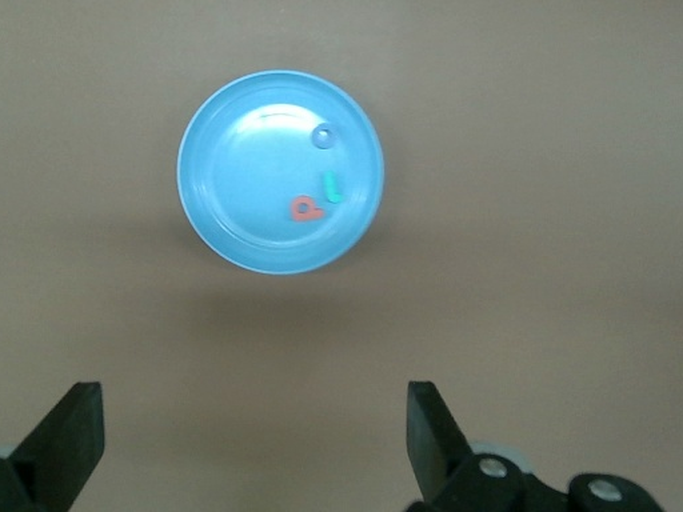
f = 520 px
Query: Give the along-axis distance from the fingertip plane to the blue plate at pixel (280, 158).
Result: Around 35.9 cm
